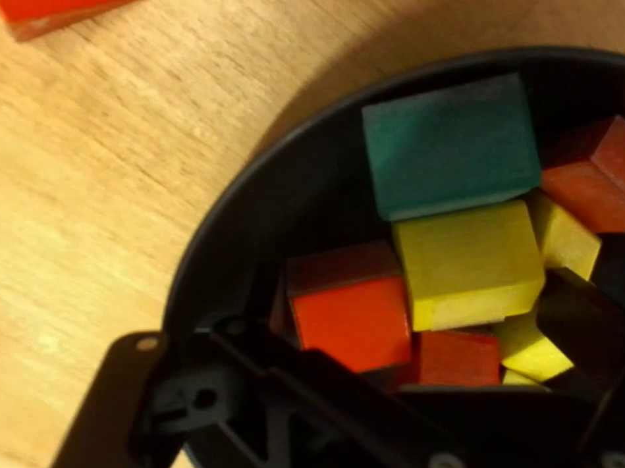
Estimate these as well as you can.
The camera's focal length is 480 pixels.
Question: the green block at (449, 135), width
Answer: about 0.041 metres

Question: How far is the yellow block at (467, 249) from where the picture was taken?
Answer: about 0.145 metres

